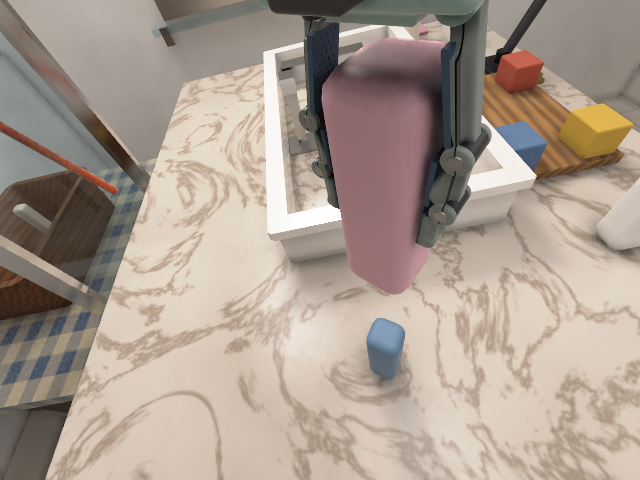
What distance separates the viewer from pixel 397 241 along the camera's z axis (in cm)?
20.6

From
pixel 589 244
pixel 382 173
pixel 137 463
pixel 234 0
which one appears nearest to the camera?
pixel 382 173

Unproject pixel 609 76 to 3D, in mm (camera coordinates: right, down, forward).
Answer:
(2013, -1137, 2044)

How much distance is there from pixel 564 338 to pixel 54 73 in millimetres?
1381

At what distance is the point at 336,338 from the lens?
1.959 feet

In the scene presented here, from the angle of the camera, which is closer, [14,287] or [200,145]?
[14,287]

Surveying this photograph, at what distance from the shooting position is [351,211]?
21.3cm

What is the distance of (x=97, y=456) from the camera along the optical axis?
0.542 m

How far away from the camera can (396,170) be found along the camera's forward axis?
0.158 meters

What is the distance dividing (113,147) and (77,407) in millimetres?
813

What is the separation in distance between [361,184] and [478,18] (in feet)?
0.312

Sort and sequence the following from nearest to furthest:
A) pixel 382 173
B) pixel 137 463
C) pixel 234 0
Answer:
pixel 382 173 < pixel 137 463 < pixel 234 0

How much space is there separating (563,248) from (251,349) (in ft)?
2.287

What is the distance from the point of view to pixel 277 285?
27.38 inches

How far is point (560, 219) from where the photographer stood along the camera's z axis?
0.673m

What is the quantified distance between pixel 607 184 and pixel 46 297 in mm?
1536

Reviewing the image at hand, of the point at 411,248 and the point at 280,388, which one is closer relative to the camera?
the point at 411,248

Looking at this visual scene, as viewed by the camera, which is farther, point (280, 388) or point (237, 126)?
point (237, 126)

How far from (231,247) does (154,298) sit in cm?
22.3

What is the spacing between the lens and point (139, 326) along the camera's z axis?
0.692 meters

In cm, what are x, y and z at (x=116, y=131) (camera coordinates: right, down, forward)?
(-131.9, -70.3, 190.6)

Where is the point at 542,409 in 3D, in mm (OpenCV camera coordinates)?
(358, 273, 473)

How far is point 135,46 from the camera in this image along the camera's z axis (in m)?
1.563
